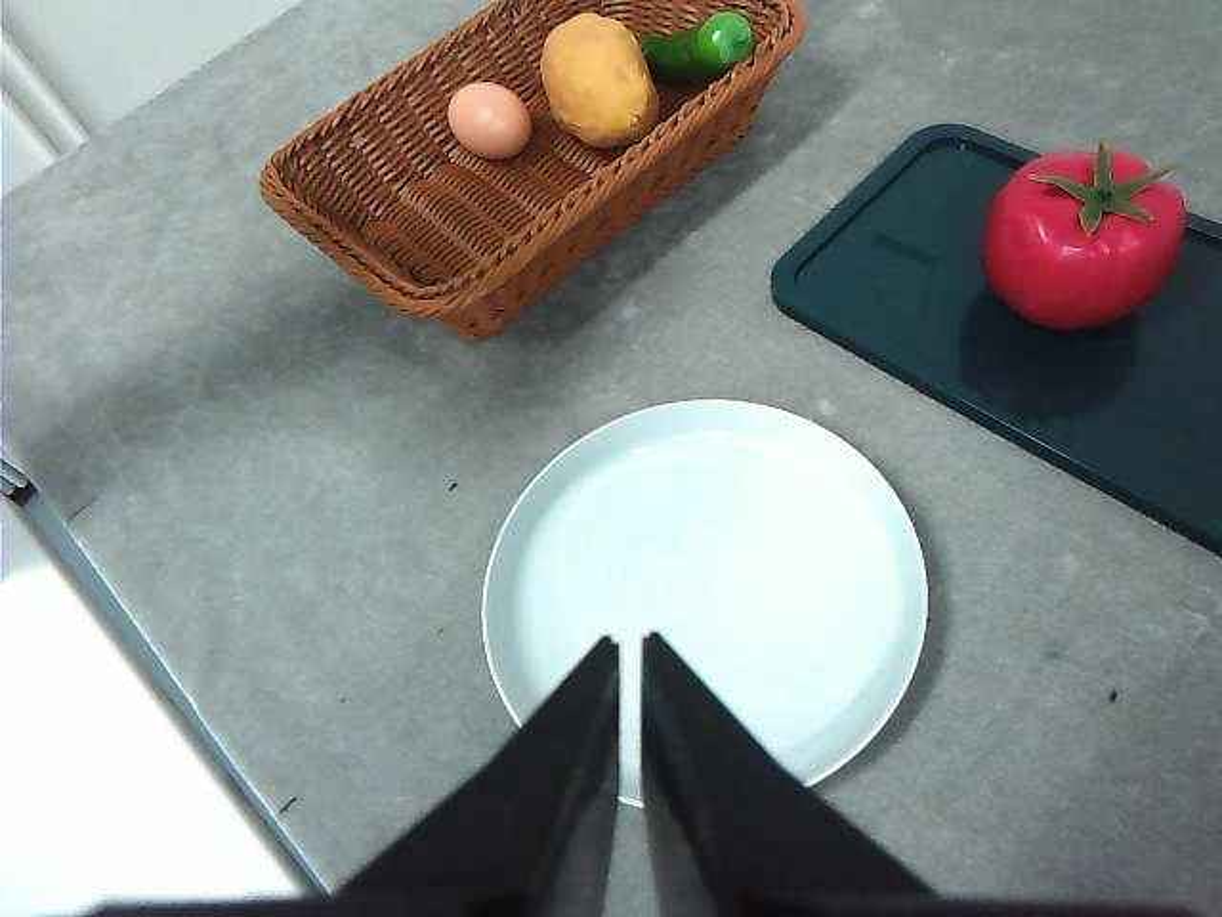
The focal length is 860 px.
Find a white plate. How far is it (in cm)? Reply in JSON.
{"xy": [722, 526], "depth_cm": 38.9}
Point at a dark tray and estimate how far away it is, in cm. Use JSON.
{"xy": [1117, 402], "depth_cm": 38.4}
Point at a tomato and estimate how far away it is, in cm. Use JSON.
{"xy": [1083, 230], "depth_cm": 36.2}
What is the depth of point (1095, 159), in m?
0.375
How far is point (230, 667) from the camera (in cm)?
40.0
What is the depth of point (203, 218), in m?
0.593
